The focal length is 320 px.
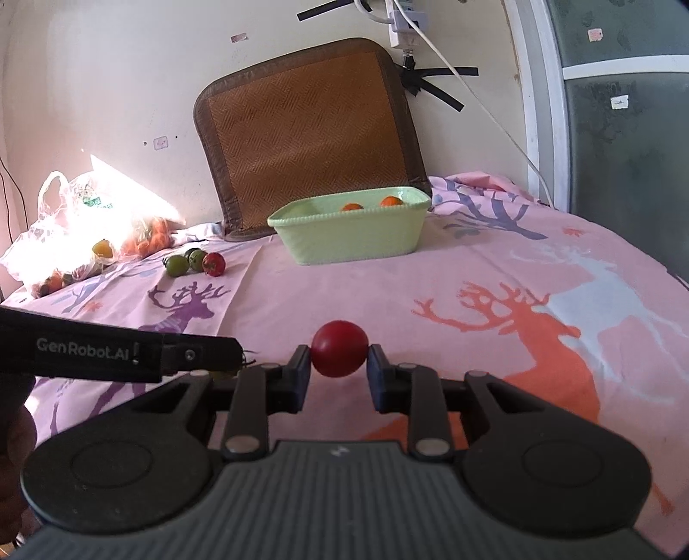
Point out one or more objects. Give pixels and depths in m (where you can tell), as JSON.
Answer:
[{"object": "brown woven cushion", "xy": [302, 129], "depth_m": 0.534}, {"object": "red tomato", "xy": [339, 354], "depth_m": 0.136}, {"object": "white cable", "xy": [471, 91]}]

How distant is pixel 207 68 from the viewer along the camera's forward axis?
49.0 centimetres

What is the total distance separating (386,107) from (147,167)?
495 mm

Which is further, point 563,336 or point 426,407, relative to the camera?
point 563,336

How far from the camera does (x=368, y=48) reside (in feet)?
1.551

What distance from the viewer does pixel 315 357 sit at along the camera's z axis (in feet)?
0.455

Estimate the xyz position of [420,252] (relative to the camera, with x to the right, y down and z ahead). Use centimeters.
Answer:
(8.6, -2.6, 32.5)

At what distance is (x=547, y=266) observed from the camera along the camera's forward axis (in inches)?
9.83

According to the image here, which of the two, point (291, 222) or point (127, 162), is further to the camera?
point (127, 162)

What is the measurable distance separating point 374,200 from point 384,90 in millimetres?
230

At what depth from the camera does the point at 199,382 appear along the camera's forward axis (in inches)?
3.20

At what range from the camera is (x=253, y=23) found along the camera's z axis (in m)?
0.457

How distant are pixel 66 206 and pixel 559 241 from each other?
81.1 cm

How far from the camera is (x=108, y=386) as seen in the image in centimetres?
18.0

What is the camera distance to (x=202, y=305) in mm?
284

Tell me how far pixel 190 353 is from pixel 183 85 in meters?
0.607

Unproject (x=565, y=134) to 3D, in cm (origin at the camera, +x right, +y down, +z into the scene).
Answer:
(40.8, -25.7, 42.7)

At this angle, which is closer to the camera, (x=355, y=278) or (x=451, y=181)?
(x=355, y=278)
